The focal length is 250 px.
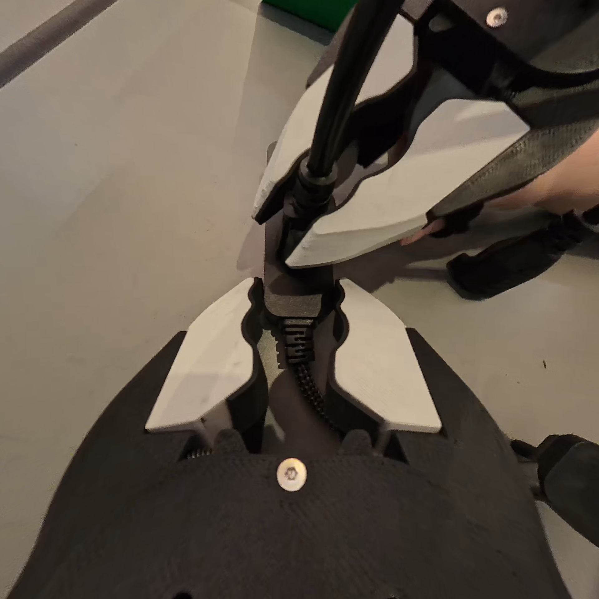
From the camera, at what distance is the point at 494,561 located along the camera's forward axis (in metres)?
0.040

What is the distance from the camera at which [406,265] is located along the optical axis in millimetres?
177

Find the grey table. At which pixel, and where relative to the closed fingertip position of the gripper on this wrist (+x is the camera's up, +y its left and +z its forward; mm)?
[113,194], offset (59, 119, 18)

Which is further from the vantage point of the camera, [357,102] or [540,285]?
[540,285]

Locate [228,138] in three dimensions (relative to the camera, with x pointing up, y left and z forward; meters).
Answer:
(0.122, 0.053, 0.189)

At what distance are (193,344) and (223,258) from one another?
85 millimetres

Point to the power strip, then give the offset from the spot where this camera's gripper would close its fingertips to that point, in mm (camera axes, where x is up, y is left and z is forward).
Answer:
(293,296), offset (-7, 3, -17)

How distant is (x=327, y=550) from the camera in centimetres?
4.1

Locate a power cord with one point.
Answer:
(343, 84)

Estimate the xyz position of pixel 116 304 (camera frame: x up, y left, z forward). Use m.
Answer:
(-0.003, 0.103, 0.141)

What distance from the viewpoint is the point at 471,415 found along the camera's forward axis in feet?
0.211

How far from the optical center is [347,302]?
10.8 cm

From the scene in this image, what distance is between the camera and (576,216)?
12.4 cm

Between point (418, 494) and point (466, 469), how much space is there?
1.5 centimetres

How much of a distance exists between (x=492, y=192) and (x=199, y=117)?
20.5 centimetres

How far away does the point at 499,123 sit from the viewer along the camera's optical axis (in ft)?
0.277

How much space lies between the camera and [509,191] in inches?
3.38

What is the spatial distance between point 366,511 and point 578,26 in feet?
0.477

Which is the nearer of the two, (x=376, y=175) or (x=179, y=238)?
(x=376, y=175)

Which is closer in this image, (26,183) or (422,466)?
(422,466)
